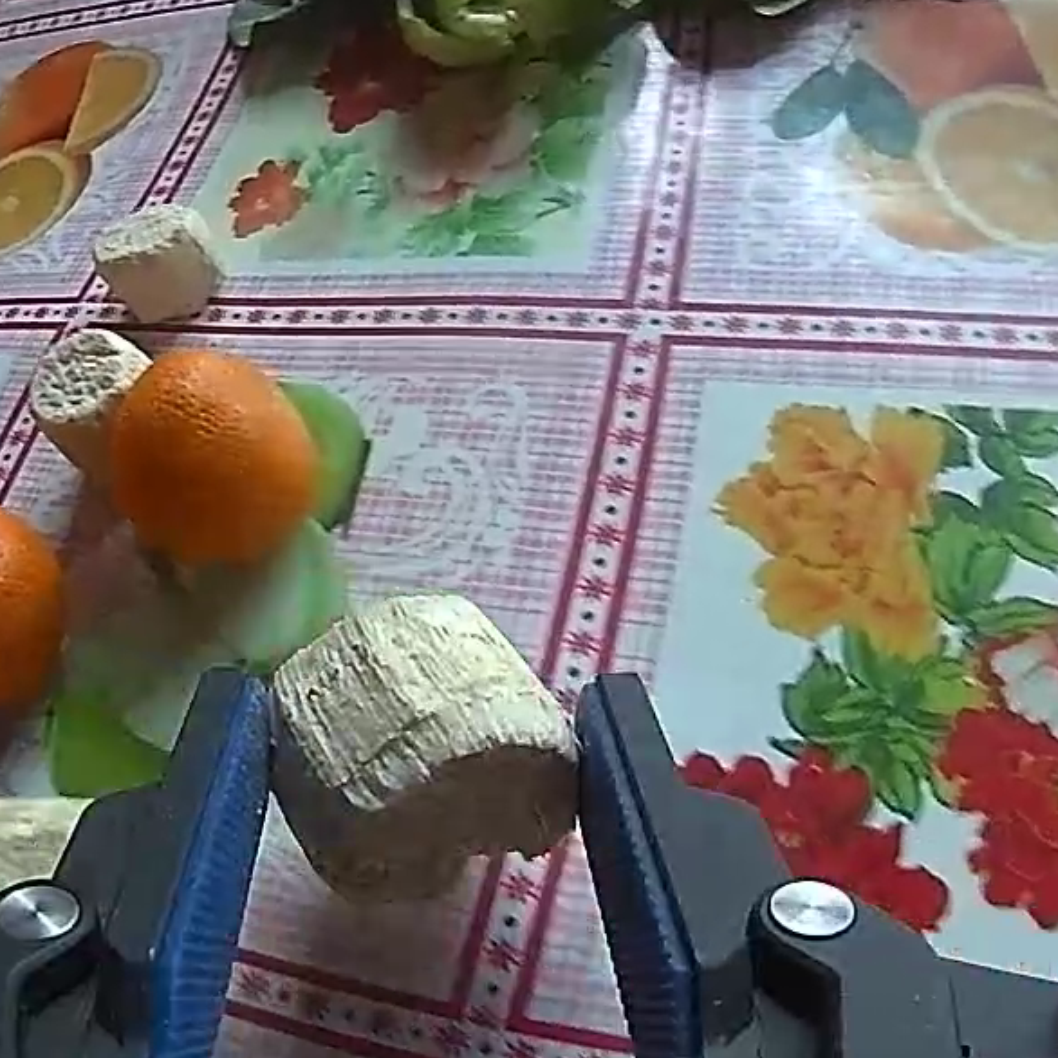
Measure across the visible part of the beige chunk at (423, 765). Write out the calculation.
Physical span ~ 3.1 cm
Opposite edges: (363, 611), (463, 865)
Span in pixels = sqrt((463 - 363)**2 + (865 - 611)**2) = 273 px
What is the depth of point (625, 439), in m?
0.18
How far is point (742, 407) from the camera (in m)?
0.18
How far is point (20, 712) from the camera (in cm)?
17.7
